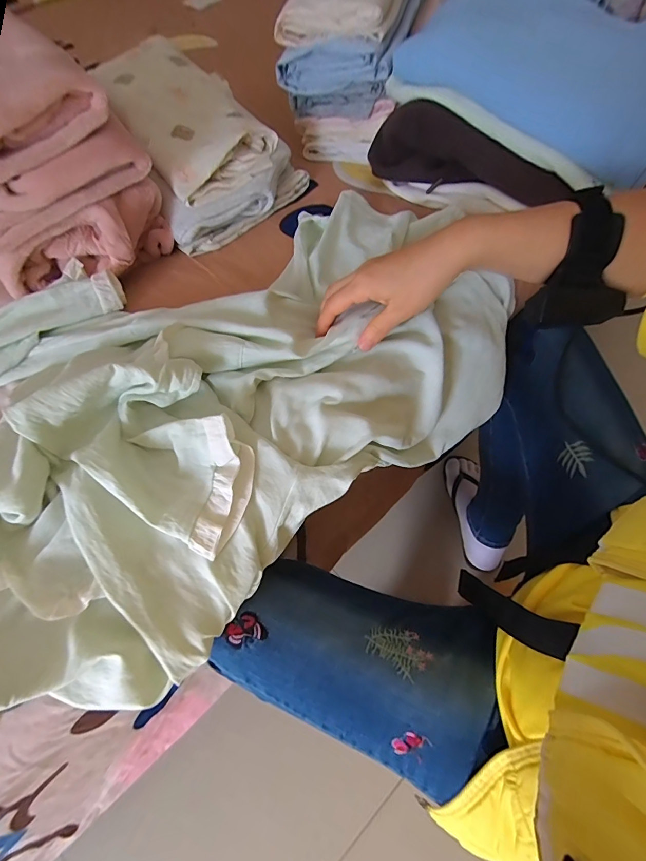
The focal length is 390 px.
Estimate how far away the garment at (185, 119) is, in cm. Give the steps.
Endpoints: (123, 53), (221, 188)
Real size ≈ 21.4 cm
Size in the image = √((221 - 123)² + (188 - 53)²) = 167 px
Depth = focal length × real size / size in the image = 390 × 21.4 / 167 = 50.0 cm
